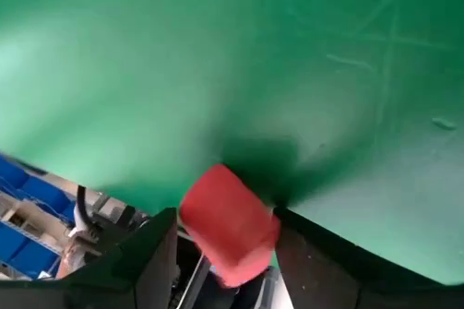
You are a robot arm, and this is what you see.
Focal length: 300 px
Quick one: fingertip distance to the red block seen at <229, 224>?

0.011 m

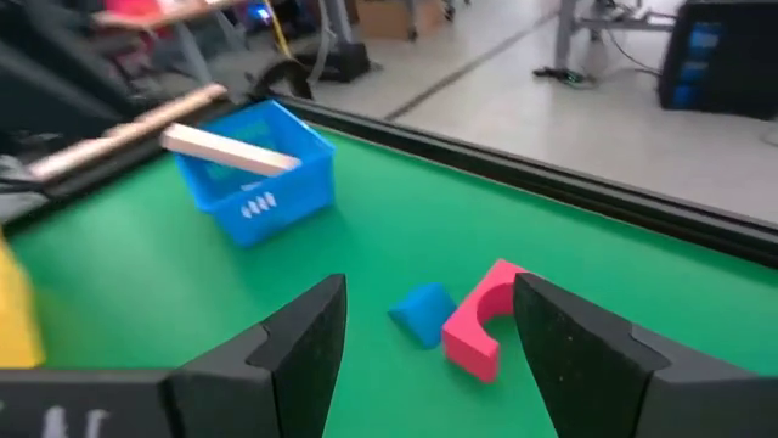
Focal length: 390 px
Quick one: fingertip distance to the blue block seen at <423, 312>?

0.136 m

